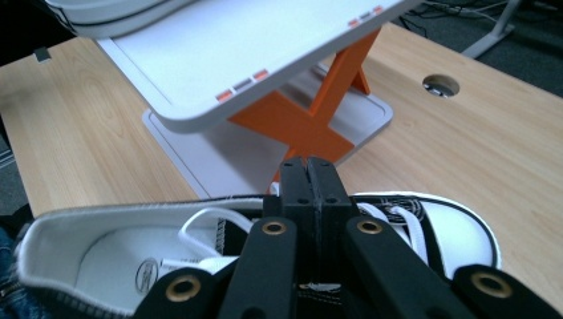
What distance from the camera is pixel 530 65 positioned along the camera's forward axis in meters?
1.392

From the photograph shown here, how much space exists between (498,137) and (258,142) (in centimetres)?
29.1

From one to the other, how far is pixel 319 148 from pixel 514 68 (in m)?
1.615

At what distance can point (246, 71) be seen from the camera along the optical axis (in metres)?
0.179

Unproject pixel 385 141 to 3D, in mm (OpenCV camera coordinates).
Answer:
(129, -22, 354)

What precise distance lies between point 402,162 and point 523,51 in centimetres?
166.1

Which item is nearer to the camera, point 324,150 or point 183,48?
point 183,48

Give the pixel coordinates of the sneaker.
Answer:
(121, 259)

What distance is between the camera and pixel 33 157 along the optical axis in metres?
0.379

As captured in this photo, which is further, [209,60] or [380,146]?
[380,146]

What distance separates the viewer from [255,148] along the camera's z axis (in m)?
0.349

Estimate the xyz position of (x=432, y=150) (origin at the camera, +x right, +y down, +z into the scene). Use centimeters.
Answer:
(17.9, -1.0, 34.1)

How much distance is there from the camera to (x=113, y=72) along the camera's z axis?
481 millimetres

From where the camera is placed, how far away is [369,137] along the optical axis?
1.158 feet

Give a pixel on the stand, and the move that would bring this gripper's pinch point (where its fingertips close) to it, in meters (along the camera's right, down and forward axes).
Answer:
[254,45], offset (-0.027, -0.084, 0.084)

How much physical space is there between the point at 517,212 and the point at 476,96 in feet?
0.565

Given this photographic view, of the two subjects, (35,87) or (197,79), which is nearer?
(197,79)

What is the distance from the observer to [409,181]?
0.319m

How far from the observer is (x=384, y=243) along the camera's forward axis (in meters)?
0.064
